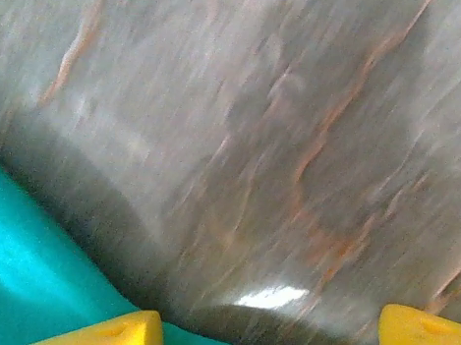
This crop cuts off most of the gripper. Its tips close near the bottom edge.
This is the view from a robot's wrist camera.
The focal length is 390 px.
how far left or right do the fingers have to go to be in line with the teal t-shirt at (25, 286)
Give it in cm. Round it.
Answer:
It comes to 6 centimeters to the left.
